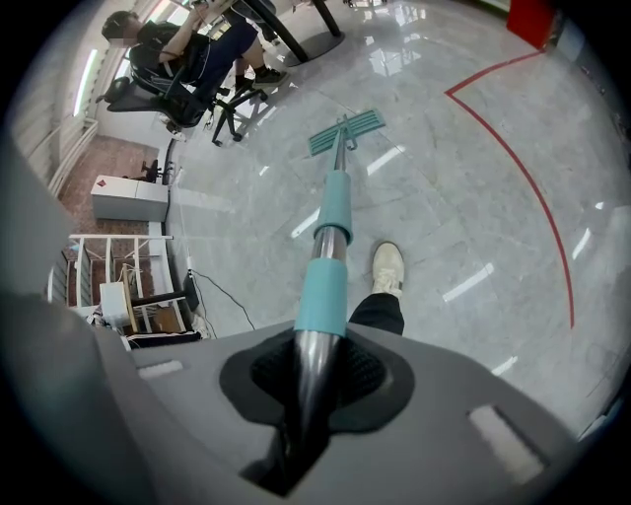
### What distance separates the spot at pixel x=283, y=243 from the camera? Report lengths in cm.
67.2 cm.

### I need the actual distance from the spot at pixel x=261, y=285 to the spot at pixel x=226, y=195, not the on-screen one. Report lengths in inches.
26.9 in.

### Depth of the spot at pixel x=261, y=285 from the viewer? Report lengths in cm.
75.2 cm.

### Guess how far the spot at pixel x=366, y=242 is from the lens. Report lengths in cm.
50.6 cm.

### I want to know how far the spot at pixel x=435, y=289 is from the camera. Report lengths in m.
0.406 m.

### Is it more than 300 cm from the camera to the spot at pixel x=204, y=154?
No.

